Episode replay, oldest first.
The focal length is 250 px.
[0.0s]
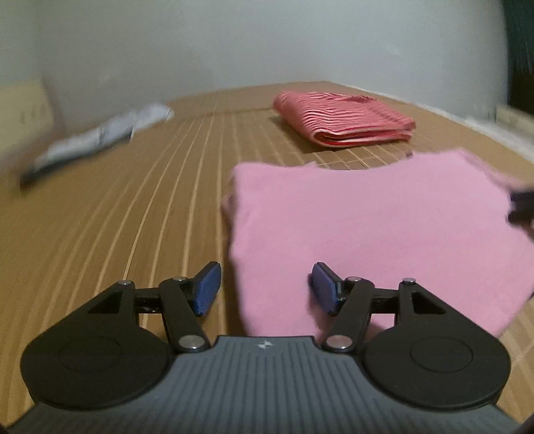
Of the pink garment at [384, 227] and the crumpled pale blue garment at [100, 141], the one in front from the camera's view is the pink garment.
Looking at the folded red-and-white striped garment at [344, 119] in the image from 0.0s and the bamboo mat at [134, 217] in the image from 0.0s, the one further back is the folded red-and-white striped garment.
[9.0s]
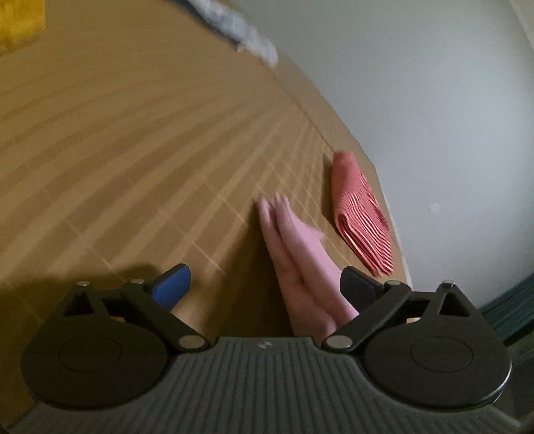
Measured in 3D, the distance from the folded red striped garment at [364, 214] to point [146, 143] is 16.8 inches.
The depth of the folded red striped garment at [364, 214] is 19.4 inches.
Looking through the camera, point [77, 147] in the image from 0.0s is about 23.4 inches away.
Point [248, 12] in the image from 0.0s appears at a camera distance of 48.6 inches.
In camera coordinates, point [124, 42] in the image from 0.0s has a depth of 47.1 inches.
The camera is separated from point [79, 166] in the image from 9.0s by 6.0 inches.
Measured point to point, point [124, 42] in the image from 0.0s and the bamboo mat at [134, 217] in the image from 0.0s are 66.0 inches apart.
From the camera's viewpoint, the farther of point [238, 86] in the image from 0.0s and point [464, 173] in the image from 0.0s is point [238, 86] in the image from 0.0s.
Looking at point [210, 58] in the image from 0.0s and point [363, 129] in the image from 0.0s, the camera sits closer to point [363, 129] in the image from 0.0s.
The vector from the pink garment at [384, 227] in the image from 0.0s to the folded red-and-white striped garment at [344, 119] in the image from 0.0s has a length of 10.3 inches.
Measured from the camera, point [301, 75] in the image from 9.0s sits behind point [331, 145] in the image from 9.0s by 17.8 inches.
